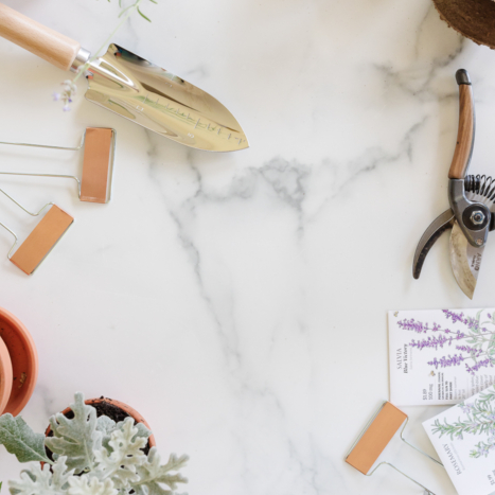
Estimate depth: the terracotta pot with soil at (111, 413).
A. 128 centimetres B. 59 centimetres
B. 59 centimetres
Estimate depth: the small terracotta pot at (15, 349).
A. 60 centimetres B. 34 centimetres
A. 60 centimetres
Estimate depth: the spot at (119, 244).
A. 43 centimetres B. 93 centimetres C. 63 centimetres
C. 63 centimetres
